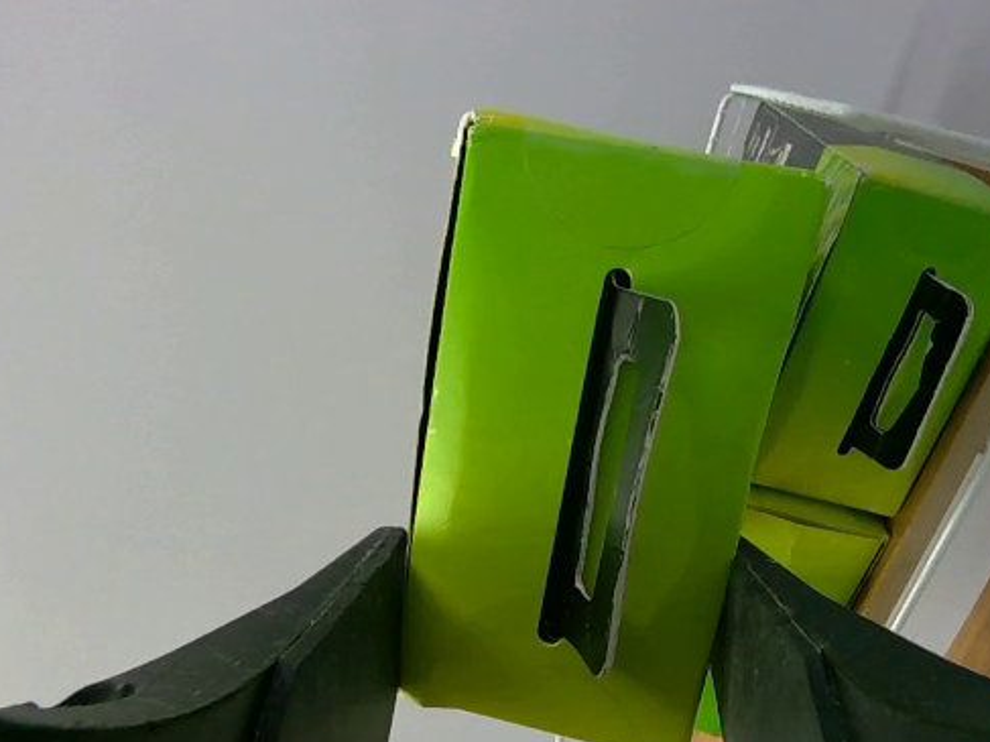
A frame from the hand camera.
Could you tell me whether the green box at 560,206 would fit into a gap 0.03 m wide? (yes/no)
No
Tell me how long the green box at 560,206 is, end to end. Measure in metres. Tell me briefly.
0.090 m or so.
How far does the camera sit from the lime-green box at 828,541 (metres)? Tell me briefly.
0.250 m from the camera.
